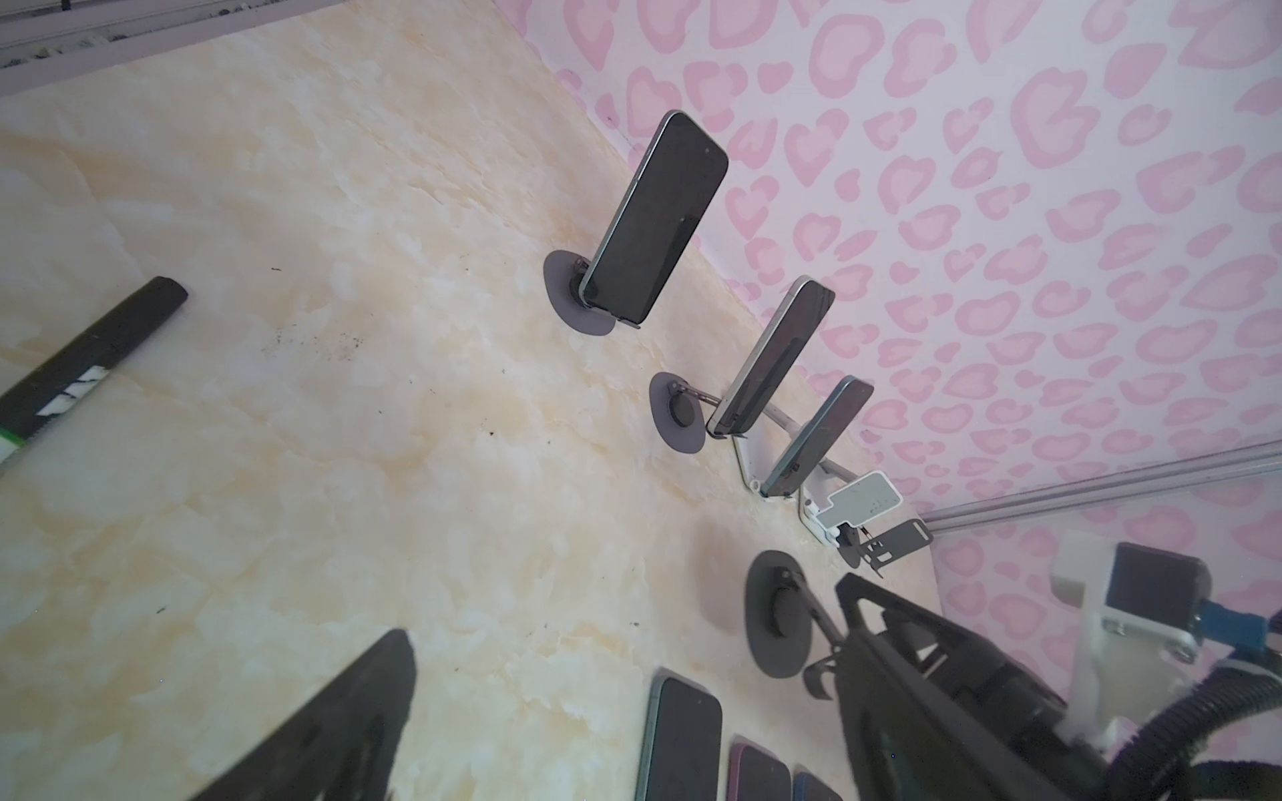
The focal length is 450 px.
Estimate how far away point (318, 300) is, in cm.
26.2
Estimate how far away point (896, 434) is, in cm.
81.0
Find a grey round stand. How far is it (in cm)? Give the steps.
Pixel: (563, 265)
Edge pixels: (553, 251), (594, 335)
Apparent size = √((594 − 553)² + (335 − 251)²) = 93 px
Actual size ≈ 8.3 cm
Depth = focal length × actual size / apparent size = 450 × 8.3 / 93 = 40.2 cm
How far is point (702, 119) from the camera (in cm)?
55.6
